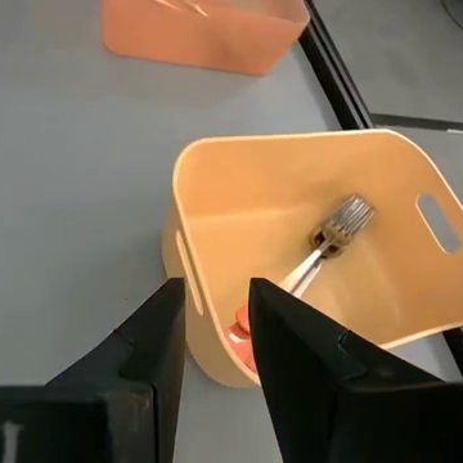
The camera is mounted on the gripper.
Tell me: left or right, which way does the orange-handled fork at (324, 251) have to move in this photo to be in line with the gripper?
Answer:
Left.
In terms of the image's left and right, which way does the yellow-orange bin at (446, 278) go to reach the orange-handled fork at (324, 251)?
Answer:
Left.
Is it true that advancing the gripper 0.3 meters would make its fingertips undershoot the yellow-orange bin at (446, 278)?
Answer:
Nope.
